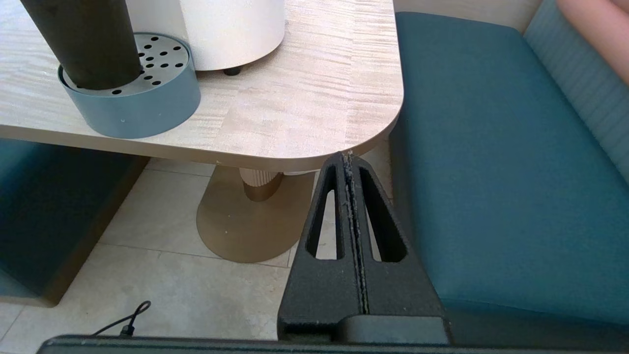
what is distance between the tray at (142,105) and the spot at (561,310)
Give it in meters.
0.632

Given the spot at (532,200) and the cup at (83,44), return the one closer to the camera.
cup at (83,44)

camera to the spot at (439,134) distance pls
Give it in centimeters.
71.1

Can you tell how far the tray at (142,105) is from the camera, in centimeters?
28.1

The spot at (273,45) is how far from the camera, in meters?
0.398

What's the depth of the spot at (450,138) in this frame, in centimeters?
70.4

